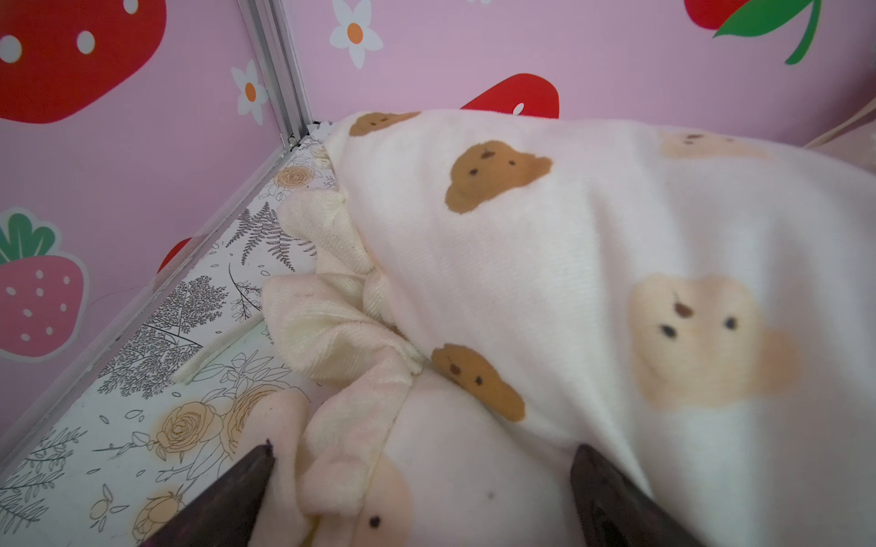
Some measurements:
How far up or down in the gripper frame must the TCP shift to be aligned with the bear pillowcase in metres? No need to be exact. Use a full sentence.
Viewed through the wrist-mounted camera, the bear pillowcase is displaced vertically from the gripper's boresight by 0.06m up.
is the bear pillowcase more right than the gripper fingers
Yep.
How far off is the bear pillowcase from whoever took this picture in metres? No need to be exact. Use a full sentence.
Seen from the camera, the bear pillowcase lies at a depth of 0.07m.
